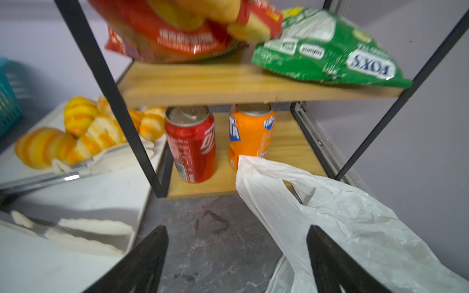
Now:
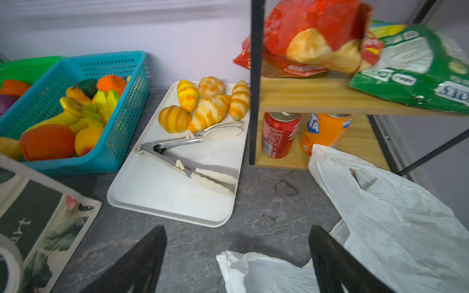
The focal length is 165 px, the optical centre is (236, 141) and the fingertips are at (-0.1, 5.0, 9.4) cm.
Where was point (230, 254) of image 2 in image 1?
out of view
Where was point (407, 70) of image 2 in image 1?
[312, 38]
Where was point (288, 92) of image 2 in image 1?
[177, 79]
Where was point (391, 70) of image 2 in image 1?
[296, 40]
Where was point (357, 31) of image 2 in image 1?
out of view
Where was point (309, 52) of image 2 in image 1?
out of view
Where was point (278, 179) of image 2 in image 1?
[202, 212]
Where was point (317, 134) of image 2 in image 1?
[239, 143]
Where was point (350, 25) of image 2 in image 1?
out of view
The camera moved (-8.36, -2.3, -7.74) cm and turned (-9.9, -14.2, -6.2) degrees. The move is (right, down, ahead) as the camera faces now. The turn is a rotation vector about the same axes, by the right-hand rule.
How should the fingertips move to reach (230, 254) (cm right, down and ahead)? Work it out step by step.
In image 1: out of view, so can't triangulate
Estimated depth ≈ 24.0 cm
Right of the camera ≈ -0.9 cm
Down from the camera ≈ 15.6 cm
Offset = (right, down, depth) - fingertips = (-0.9, 15.6, 24.0) - (-0.1, 5.0, 9.4) = (-0.8, 10.6, 14.6) cm
Between the fingers? no
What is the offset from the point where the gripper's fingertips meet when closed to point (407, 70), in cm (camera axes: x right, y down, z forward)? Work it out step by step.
In image 1: (312, 38)
Lens distortion: small
Corrected for the turn = (312, 38) rotated by (9.9, 14.2, 6.2) degrees = (405, -19)
Parallax in y = -19 - 70 = -89 px
Pixels from centre = -19 - 141 = -160 px
Depth = (focal length * move down - pixels from centre * move ahead) / parallax = (165 * (-2.3) - (-160) * (-7.74)) / (-89) = (-379.5 - 1238.4) / (-89) = -1617.9 / (-89) = 18.2 cm
Right of the camera ≈ 18.9 cm
Down from the camera ≈ -7.4 cm
Offset = (right, down, depth) - fingertips = (18.9, -7.4, 18.2) - (-0.1, 5.0, 9.4) = (19.0, -12.4, 8.8) cm
Between the fingers? no
